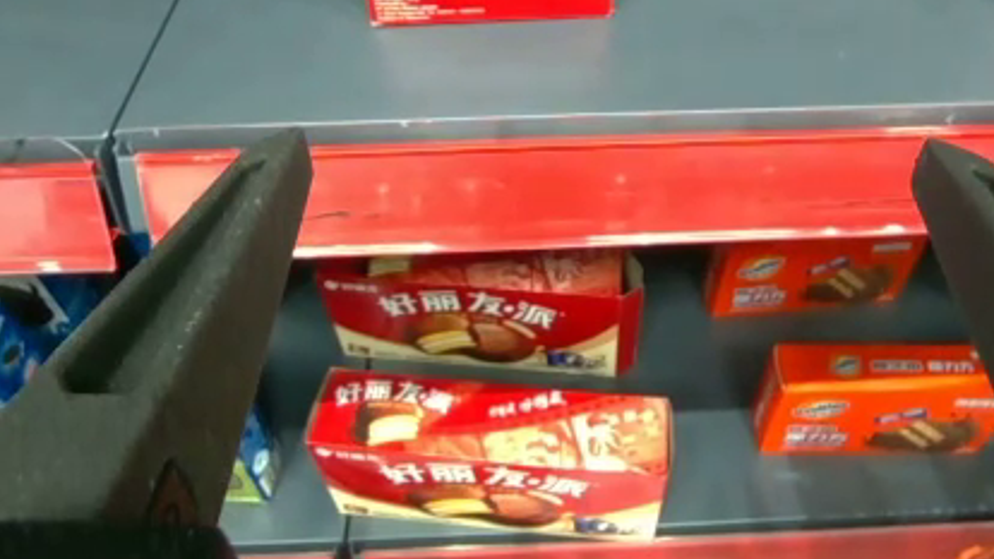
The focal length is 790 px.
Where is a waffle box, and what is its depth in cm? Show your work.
Location: (466, 454)
Edge pixels: (307, 439), (668, 472)
Span in the image = sqrt((668 - 307)^2 + (472 - 439)^2) = 363 px
Real span ≈ 22.5 cm
Distance = focal length * real span / span in the image = 790 * 22.5 / 363 = 49.0 cm
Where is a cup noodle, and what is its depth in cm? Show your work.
Location: (536, 310)
Edge pixels: (330, 313), (639, 313)
Span in the image = 639 - 330 = 309 px
Real span ≈ 23.4 cm
Distance = focal length * real span / span in the image = 790 * 23.4 / 309 = 59.8 cm
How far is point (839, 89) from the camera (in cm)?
27.4
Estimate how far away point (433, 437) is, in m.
0.486
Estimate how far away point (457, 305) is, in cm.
58.1
